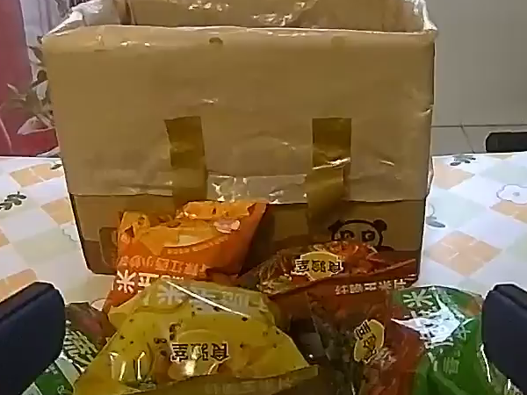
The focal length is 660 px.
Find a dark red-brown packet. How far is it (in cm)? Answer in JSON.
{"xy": [328, 271], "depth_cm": 43.2}
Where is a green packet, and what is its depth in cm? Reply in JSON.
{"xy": [447, 363], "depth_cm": 32.7}
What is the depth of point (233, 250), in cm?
47.2
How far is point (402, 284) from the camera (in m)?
0.42
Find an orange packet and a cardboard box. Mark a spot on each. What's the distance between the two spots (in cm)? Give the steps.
Orange packet: at (188, 240), depth ≈ 47.3 cm
Cardboard box: at (241, 91), depth ≈ 48.0 cm
Gap in the image plane ≈ 11.5 cm
Depth gap = 48.0 - 47.3 = 0.7 cm
Straight-line distance = sqrt(gap in the image plane^2 + depth gap^2) = sqrt(11.5^2 + 0.7^2) = 11.5 cm
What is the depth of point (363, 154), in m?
0.49
